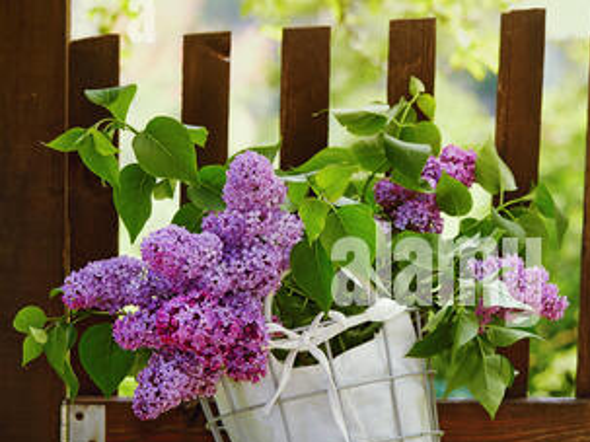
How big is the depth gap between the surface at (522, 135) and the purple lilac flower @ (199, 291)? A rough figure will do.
0.3 m
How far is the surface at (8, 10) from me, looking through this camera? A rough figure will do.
1.6 m
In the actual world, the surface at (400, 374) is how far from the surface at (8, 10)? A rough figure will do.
0.6 m
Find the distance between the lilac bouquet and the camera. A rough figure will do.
1.3 m
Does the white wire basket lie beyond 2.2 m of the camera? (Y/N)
N
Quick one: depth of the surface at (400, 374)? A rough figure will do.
1.4 m
